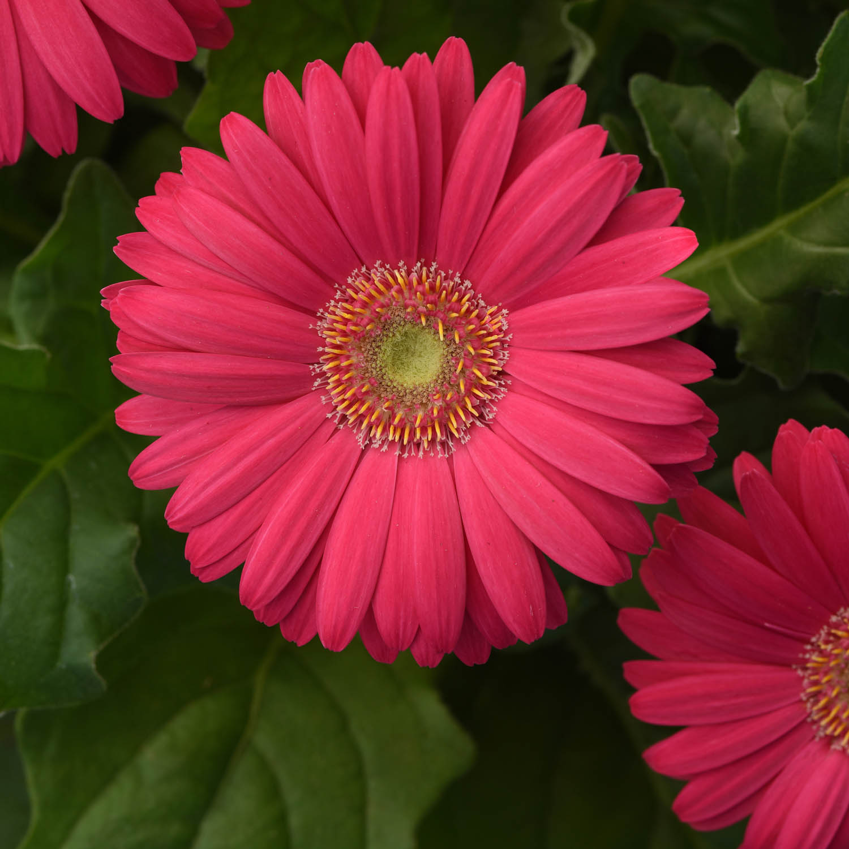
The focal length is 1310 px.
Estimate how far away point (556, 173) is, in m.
0.183
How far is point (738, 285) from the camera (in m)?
0.226
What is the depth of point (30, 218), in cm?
27.4
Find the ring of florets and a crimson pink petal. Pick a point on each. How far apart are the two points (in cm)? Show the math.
Ring of florets: at (411, 357), depth ≈ 23.1 cm
Crimson pink petal: at (427, 147), depth ≈ 18.8 cm
Gap in the image plane ≈ 2.8 cm
Depth gap = 23.1 - 18.8 = 4.3 cm
Total distance = √(gap in the image plane² + depth gap²) = √(2.8² + 4.3²) = 5.1 cm
